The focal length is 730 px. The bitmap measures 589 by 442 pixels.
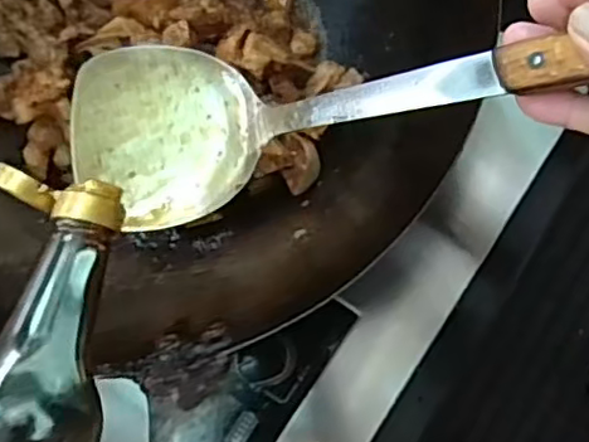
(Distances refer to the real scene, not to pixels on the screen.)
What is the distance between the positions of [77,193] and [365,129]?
0.198 meters

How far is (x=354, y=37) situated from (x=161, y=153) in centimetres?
17.2

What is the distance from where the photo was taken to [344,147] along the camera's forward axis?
1.630 ft

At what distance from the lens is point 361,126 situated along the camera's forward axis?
1.606 ft

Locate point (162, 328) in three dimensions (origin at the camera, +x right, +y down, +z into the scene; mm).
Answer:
(-70, 59, 458)

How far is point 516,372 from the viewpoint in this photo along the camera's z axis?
48.76 inches

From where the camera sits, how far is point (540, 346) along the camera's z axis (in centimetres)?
122.7

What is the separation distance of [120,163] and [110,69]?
5.2 centimetres

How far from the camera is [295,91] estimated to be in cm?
51.7

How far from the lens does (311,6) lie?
1.764ft

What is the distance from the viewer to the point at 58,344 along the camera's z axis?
0.354 m

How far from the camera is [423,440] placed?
125.0cm

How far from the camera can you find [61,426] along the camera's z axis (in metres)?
0.345

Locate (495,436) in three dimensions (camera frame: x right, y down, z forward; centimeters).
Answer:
(34.4, 36.2, 123.9)

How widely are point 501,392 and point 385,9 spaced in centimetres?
91.3

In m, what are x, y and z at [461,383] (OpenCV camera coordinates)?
(0.289, 0.275, 1.252)

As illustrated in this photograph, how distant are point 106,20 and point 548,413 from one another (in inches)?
39.26
